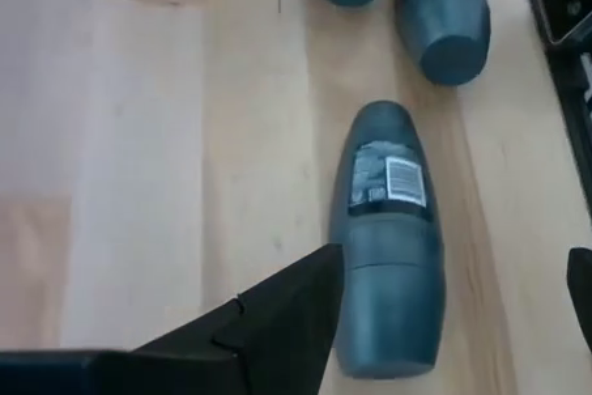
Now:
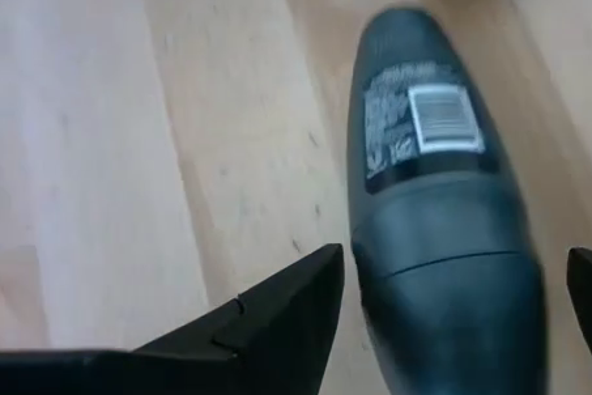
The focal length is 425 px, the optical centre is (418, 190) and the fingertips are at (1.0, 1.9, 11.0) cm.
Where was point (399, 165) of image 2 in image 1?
[373, 203]
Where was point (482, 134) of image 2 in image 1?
[426, 196]
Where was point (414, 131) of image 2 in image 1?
[386, 184]
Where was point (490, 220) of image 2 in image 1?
[421, 247]
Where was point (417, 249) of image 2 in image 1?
[372, 255]
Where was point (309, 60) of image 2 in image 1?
[315, 116]
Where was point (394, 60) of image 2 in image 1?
[379, 136]
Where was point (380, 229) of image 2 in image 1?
[352, 239]
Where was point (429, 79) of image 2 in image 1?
[400, 154]
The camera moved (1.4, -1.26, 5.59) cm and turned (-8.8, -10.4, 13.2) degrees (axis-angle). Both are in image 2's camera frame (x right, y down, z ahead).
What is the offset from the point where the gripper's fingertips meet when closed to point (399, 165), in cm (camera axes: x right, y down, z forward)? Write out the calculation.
Same point in image 1: (373, 203)
Lens distortion: small
With the camera's turn undone = (373, 203) rotated by (8.8, 10.4, -13.2) degrees = (446, 139)
Disparity in x = 446 − 399 = 47 px
Pixels from centre = 446 − 418 = 28 px
Depth = (focal length × move right − pixels from centre × move ahead) / disparity = (425 × 1.4 − 28 × 5.59) / 47 = (595 − 156.52) / 47 = 438.48 / 47 = 9.3 cm
Right of the camera = (x − centre x) × depth / focal length = (399 − 418) × 9.3 / 425 = -0.4 cm
Down from the camera = (y − centre y) × depth / focal length = (165 − 190) × 9.3 / 425 = -0.5 cm
Offset = (right, down, depth) − fingertips = (-0.4, -0.5, 9.3) − (1.0, 1.9, 11.0) = (-1.4, -2.4, -1.7) cm
Between the fingers? no
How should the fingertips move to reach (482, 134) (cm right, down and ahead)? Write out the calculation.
Same point in image 1: (426, 196)
Lens distortion: small, but the point shifts too little to triangulate reliably
Depth by eye ≈ 10.6 cm
Right of the camera = (x − centre x) × depth / focal length = (482 − 418) × 10.6 / 425 = 1.6 cm
Down from the camera = (y − centre y) × depth / focal length = (134 − 190) × 10.6 / 425 = -1.4 cm
Offset = (right, down, depth) − fingertips = (1.6, -1.4, 10.6) − (1.0, 1.9, 11.0) = (0.6, -3.3, -0.4) cm
Between the fingers? no
